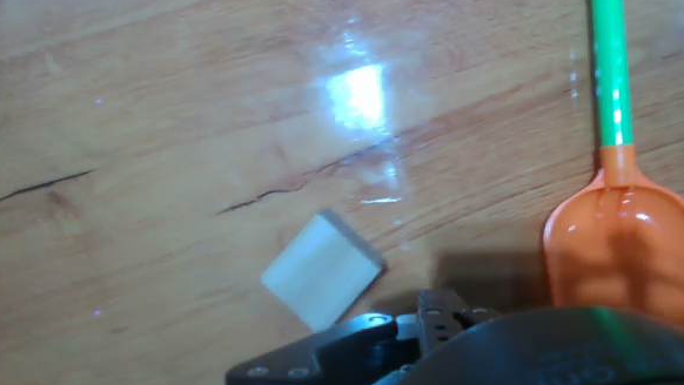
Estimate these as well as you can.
Q1. Give the depth of the spot at pixel (155,189) relative to the camera. Round it.
A1. Roughly 42 cm

Q2. how about the spot at pixel (254,270), is it farther than 57 cm from the camera
Return a boolean.
A2. False

Q3. distance from camera to the spot at pixel (235,67)? Round it.
A3. Roughly 41 cm

Q4. Give an estimate of the distance between the spot at pixel (139,130) and the spot at pixel (155,189). Round it.
A4. Roughly 5 cm

Q5. Tell me how far into the scene the spot at pixel (230,67) sits, measured from the camera. Round it.
A5. Roughly 41 cm

Q6. what depth is the spot at pixel (52,329) at
Round it.
A6. Roughly 43 cm

